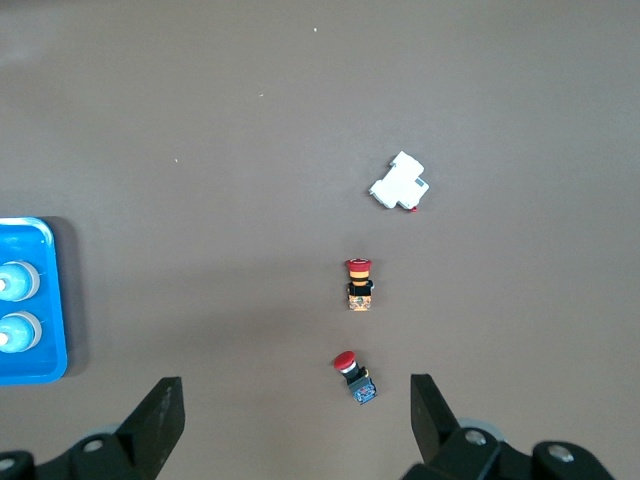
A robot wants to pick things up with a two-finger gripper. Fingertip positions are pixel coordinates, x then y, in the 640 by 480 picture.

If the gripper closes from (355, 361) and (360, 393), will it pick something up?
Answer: No

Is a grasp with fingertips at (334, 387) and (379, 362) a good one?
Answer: Yes

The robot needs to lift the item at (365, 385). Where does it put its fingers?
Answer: [[341, 383], [371, 365]]

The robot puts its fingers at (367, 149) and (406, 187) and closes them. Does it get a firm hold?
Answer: No

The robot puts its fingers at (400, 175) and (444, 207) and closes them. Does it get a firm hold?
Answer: No

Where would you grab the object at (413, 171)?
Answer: [[380, 170], [421, 203]]

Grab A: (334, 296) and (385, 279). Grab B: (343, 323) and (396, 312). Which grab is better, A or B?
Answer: A

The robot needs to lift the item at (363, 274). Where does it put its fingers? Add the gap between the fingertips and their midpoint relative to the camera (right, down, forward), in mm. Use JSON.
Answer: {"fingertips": [[342, 283], [378, 283]], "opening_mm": 57, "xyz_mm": [60, 66, 612]}

